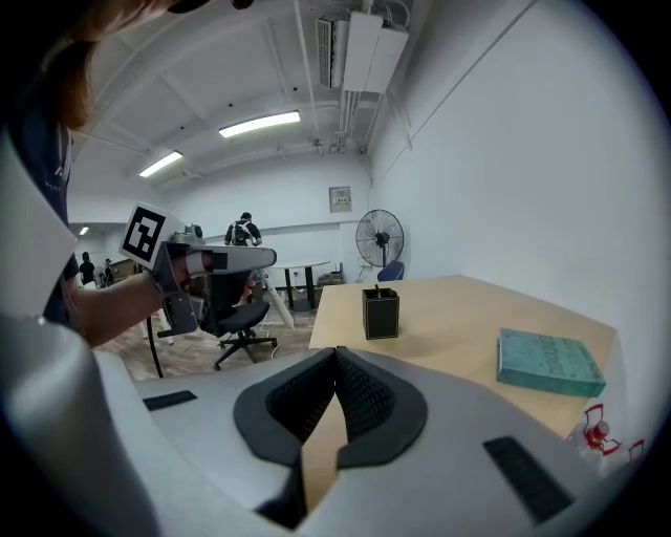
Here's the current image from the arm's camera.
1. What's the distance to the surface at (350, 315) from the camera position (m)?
0.57m
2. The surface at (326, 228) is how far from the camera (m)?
3.37m
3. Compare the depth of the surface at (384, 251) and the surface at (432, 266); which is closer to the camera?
the surface at (432, 266)
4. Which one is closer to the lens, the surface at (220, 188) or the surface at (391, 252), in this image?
the surface at (391, 252)
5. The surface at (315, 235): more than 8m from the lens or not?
no
